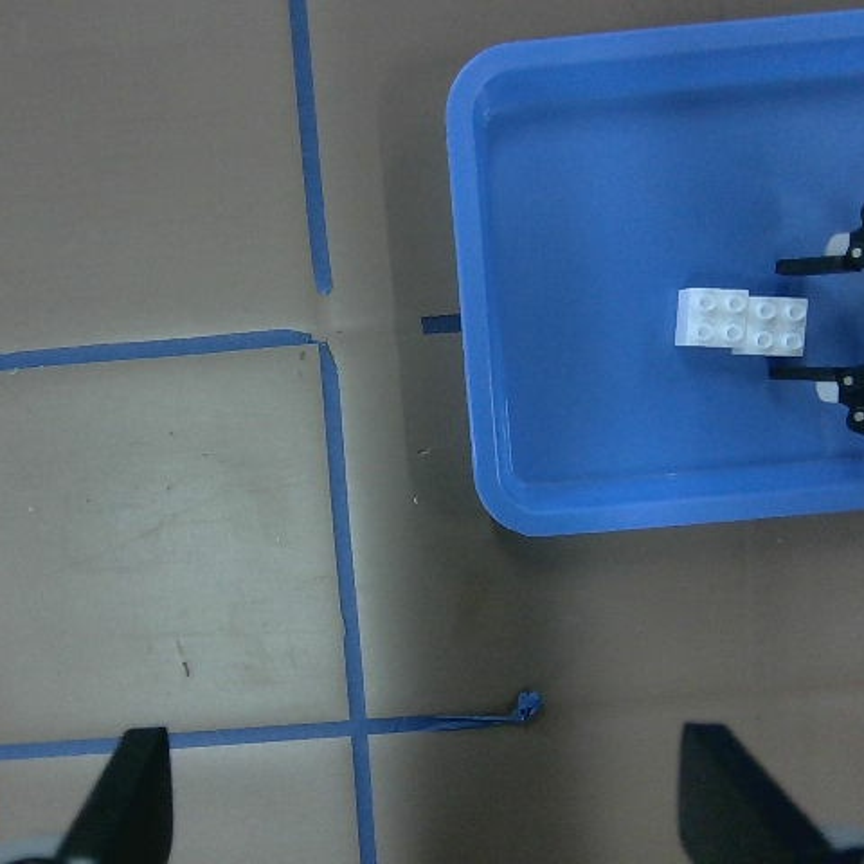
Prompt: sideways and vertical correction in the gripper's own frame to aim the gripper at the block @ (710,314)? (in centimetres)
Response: Right 17.6cm, up 9.0cm

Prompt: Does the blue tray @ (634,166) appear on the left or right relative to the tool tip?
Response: Right

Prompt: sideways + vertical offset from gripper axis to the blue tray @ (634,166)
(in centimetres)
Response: Right 13.8cm, up 17.4cm

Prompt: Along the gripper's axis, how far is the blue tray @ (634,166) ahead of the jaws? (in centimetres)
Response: Approximately 33.7cm

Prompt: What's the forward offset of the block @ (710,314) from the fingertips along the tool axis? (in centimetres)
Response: Approximately 31.5cm

